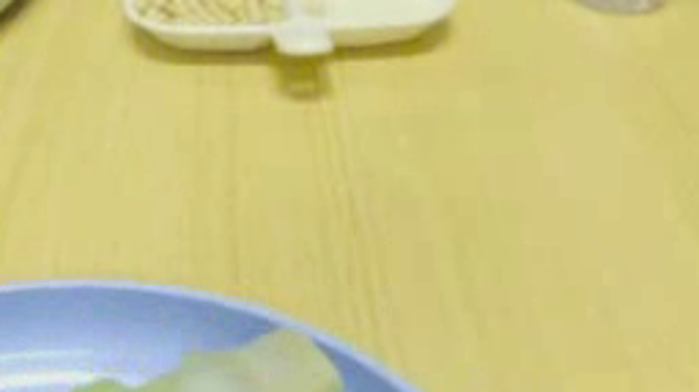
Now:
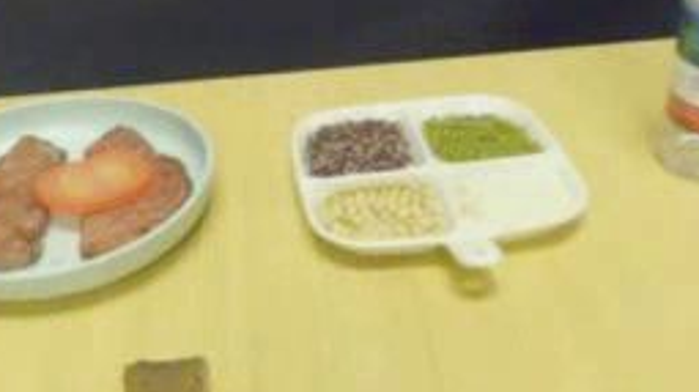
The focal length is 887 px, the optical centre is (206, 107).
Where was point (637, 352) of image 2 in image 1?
[493, 169]
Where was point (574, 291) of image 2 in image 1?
[426, 106]
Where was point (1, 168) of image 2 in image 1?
out of view
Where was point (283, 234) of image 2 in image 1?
[100, 23]
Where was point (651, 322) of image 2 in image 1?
[517, 140]
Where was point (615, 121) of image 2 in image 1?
out of view
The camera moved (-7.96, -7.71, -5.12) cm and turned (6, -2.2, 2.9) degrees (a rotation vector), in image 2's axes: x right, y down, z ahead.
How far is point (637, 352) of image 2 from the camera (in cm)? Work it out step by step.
Same point in image 1: (493, 169)
Lens distortion: too large to triangulate
Estimated depth ≈ 36.7 cm
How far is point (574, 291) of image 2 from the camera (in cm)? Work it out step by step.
Same point in image 1: (426, 106)
Lens distortion: too large to triangulate
Estimated depth ≈ 41.8 cm
